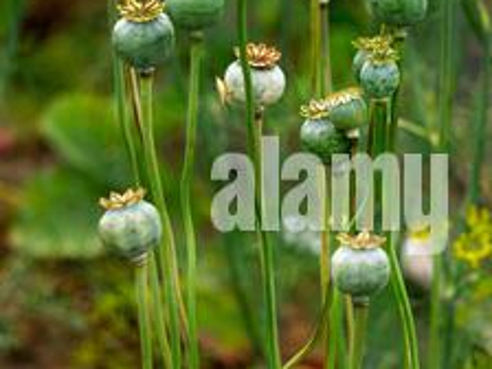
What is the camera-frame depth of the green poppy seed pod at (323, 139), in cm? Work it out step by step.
Edge pixels: (325, 115), (325, 164)
Actual size parallel to the image plane ≈ 2.7 cm
Size in the image = 164 - 115 = 49 px
Focal length ≈ 3610 px
Depth = focal length × actual size / size in the image = 3610 × 2.7 / 49 = 198.9 cm
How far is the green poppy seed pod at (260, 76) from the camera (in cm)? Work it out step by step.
Edge pixels: (217, 82), (286, 81)
Actual size parallel to the image plane ≈ 3.9 cm
Size in the image = √((286 - 217)² + (82 - 81)²) = 69 px
Depth = focal length × actual size / size in the image = 3610 × 3.9 / 69 = 204.0 cm
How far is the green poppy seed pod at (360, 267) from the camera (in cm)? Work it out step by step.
Edge pixels: (363, 232), (363, 303)
Actual size parallel to the image plane ≈ 3.8 cm
Size in the image = 303 - 232 = 71 px
Depth = focal length × actual size / size in the image = 3610 × 3.8 / 71 = 193.2 cm
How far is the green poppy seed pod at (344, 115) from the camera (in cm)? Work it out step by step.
Edge pixels: (349, 88), (349, 137)
Actual size parallel to the image plane ≈ 2.7 cm
Size in the image = 137 - 88 = 49 px
Depth = focal length × actual size / size in the image = 3610 × 2.7 / 49 = 198.9 cm
